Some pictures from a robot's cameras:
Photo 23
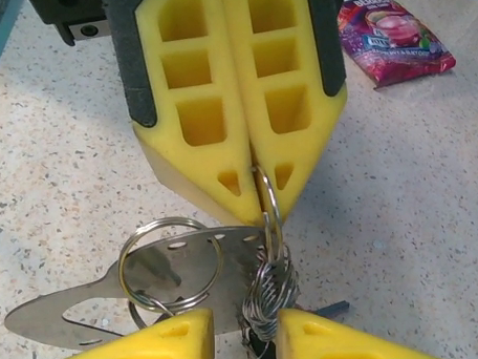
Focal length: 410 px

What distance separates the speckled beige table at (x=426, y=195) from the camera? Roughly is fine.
34 centimetres

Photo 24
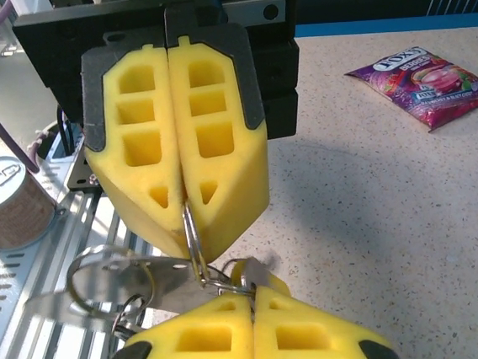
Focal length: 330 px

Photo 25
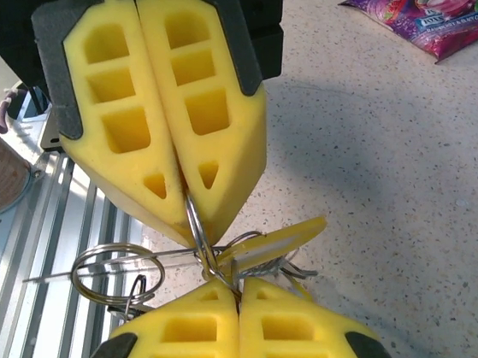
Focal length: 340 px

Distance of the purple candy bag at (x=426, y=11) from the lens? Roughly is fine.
40 centimetres

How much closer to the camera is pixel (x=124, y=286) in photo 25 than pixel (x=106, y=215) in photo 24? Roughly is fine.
9 centimetres

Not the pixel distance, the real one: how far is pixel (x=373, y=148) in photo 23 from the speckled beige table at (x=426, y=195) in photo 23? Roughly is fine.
6 centimetres

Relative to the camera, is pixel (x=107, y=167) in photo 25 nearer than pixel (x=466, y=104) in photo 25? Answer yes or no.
Yes

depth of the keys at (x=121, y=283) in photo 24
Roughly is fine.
11 centimetres

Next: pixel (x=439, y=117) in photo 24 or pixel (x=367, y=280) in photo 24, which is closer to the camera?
Pixel (x=367, y=280) in photo 24

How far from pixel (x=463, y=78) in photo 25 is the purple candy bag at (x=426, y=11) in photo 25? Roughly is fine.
10 centimetres

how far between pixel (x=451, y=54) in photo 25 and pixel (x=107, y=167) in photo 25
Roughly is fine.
44 centimetres

